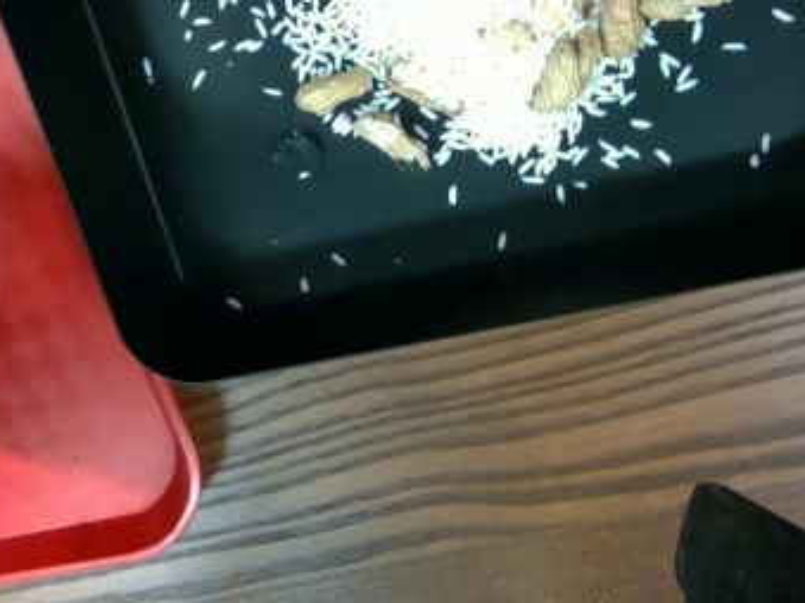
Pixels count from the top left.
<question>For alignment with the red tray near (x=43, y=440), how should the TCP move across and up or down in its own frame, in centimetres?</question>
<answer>Move 11.3 centimetres left and 14.3 centimetres down.</answer>
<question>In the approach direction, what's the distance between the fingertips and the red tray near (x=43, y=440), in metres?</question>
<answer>Approximately 0.187 metres.</answer>
